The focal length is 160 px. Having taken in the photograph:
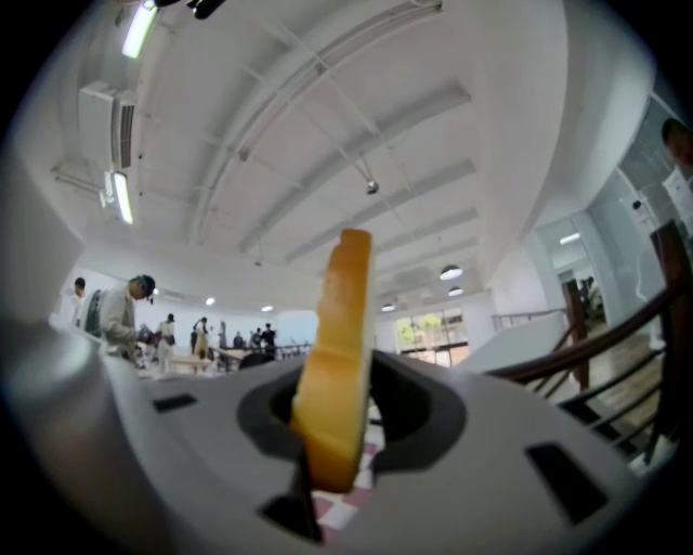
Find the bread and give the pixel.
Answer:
[336, 359]

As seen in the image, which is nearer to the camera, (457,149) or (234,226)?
(457,149)

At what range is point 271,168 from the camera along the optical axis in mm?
2149

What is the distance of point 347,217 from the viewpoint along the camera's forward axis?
371.8cm

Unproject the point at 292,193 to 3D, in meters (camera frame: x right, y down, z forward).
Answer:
(-1.062, -1.487, 2.751)

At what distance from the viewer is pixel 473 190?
2.803 metres

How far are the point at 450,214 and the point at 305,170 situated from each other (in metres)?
3.473

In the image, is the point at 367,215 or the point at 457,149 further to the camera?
the point at 367,215

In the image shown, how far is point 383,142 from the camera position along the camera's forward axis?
1.814 m

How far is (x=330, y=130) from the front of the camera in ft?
5.833

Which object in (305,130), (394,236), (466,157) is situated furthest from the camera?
(394,236)

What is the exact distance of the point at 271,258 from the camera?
479.6 centimetres

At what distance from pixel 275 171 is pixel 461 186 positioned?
354.5 cm

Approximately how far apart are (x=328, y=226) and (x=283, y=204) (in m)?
1.309

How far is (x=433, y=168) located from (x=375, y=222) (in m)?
1.802

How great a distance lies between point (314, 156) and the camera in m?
2.140

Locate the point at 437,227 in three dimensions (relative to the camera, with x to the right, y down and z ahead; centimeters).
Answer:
(231.1, -123.0, 391.2)

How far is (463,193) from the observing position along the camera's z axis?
2.926 m
